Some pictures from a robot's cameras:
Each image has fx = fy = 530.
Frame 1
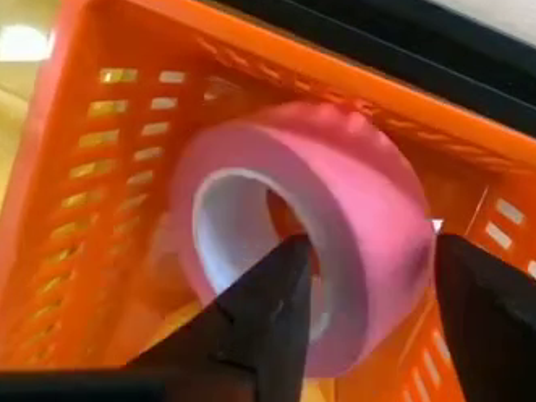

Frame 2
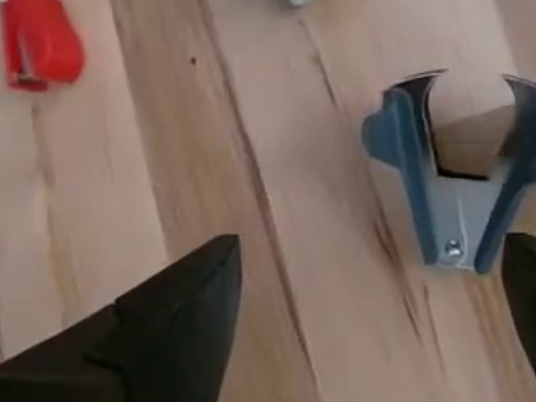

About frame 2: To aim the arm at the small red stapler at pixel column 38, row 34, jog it 4.8 inches left and 1.3 inches up.
